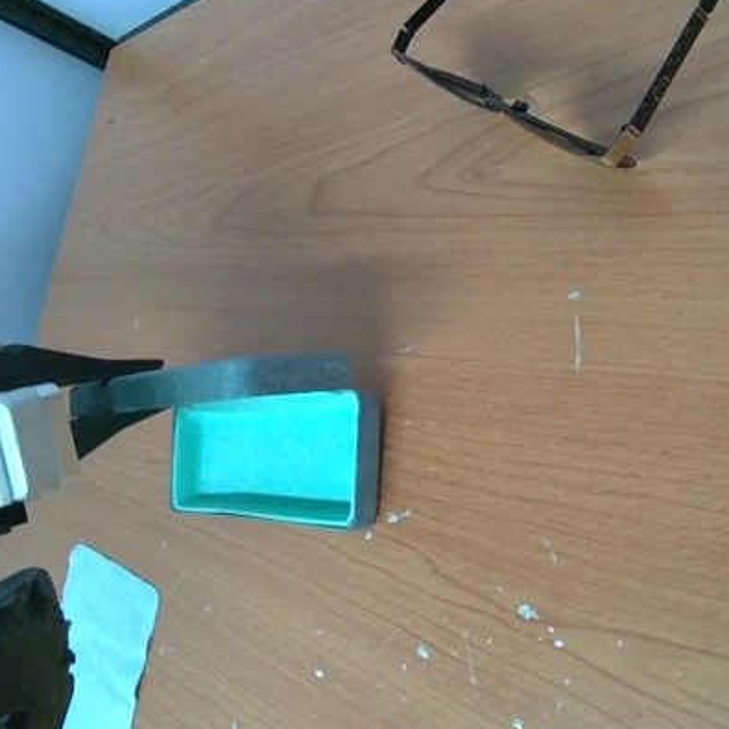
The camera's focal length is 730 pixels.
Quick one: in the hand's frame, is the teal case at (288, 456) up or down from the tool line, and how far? Go 155 mm down.
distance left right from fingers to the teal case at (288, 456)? I'd say 67 mm left.
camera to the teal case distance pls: I'd estimate 388 mm.
